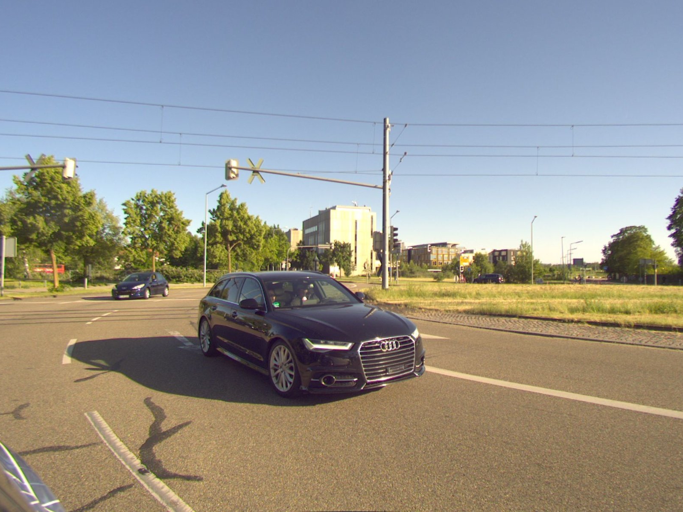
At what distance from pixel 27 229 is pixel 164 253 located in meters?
11.8

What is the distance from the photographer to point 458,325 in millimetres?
10618

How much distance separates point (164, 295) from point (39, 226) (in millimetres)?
9714

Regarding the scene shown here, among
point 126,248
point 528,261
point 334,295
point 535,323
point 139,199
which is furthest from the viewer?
point 528,261

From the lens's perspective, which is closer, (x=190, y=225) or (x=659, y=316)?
(x=659, y=316)

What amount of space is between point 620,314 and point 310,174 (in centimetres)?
1381

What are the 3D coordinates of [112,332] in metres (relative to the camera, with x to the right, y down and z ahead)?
(-5.54, 1.80, 10.49)

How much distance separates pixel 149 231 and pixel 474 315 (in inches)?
1459

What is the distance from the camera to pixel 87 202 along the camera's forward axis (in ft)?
97.9

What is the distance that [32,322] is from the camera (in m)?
13.0

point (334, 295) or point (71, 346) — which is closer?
point (334, 295)

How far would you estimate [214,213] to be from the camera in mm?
49959

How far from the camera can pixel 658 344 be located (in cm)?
769

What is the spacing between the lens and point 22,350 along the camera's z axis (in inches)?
321

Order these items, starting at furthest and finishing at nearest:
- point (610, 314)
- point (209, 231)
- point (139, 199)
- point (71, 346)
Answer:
point (209, 231) > point (139, 199) > point (610, 314) > point (71, 346)

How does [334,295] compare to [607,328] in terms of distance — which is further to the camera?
[607,328]

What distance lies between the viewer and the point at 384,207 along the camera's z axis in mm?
20766

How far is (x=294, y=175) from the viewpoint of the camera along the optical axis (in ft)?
66.3

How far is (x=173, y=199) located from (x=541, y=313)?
3681cm

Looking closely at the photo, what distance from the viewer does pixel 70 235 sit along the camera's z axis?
30.0m

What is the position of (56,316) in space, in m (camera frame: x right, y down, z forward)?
(-9.79, 2.04, 14.98)

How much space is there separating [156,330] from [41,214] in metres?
25.3

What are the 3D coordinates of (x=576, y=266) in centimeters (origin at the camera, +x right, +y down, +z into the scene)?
(3824, 174, 6832)
